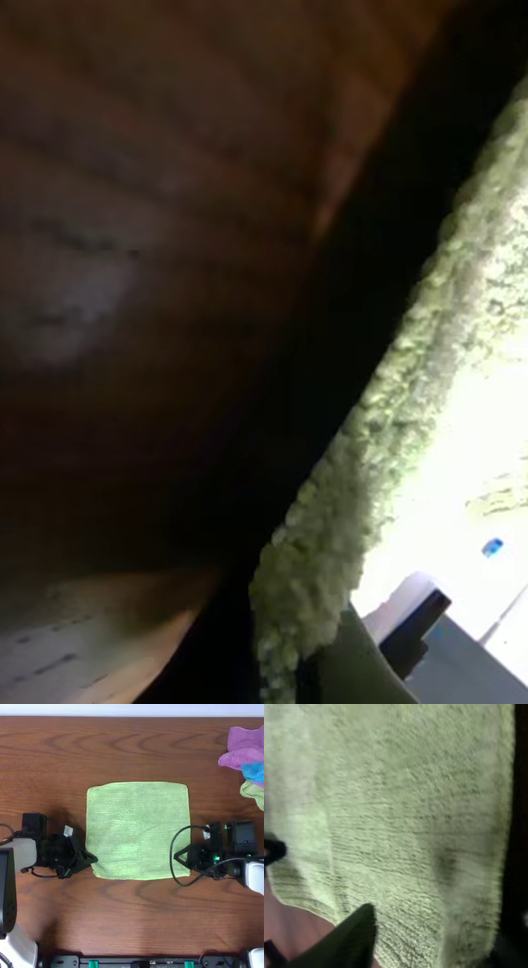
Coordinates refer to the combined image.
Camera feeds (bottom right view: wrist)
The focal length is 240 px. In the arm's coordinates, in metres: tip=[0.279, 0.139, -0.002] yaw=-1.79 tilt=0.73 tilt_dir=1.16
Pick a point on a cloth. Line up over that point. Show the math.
Cloth: pixel (386, 799)
Spot straight below the gripper: (438, 915)
Error right in the image ≈ -0.035 m
Error up in the image ≈ 0.045 m
Image right, in the arm's axes = (cos(yaw), sin(yaw)) = (cos(-1.79), sin(-1.79)) = (-0.217, -0.976)
Image up, in the arm's axes = (-sin(yaw), cos(yaw)) = (0.976, -0.217)
Move = error right × image right + error up × image up = -0.035 × (-0.217, -0.976) + 0.045 × (0.976, -0.217) = (0.052, 0.024) m
Target = tip + move = (0.279, 0.139) + (0.052, 0.024) = (0.331, 0.163) m
Distance to move = √(0.052² + 0.024²) = 0.057 m
Already lined up (within 0.02 m)? 0.057 ≥ 0.02, so no
